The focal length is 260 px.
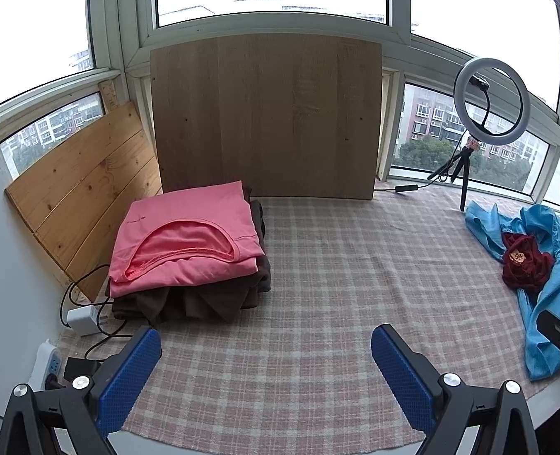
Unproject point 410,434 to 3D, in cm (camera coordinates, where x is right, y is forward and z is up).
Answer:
(18.0, 21.8, -26.6)

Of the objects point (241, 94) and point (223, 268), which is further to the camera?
point (241, 94)

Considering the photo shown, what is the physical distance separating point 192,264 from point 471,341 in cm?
48.8

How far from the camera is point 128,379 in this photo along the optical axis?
69 millimetres

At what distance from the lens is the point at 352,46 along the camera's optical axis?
0.466 meters

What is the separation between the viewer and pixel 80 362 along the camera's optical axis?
244mm

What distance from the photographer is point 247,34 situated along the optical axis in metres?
0.455

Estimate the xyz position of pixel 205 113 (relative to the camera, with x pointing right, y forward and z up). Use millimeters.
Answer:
(-171, 543, 273)

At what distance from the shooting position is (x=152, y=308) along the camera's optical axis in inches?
12.65

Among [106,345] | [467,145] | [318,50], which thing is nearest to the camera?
[106,345]

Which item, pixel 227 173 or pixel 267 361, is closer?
pixel 267 361

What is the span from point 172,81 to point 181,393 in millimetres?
634

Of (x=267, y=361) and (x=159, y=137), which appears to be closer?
(x=267, y=361)

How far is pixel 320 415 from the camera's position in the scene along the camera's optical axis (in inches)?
10.02

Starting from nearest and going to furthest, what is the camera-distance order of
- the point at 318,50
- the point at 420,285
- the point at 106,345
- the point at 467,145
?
the point at 106,345 < the point at 420,285 < the point at 318,50 < the point at 467,145

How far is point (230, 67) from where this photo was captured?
0.493 metres

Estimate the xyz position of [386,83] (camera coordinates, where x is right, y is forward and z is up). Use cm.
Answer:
(28.9, 56.5, 39.5)

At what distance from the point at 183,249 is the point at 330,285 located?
251 mm

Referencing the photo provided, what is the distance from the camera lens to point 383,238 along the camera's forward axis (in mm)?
523

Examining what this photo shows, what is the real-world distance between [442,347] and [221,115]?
0.647m

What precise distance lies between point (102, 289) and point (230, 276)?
286mm

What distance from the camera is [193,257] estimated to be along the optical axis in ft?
1.208

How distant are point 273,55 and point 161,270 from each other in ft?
1.649
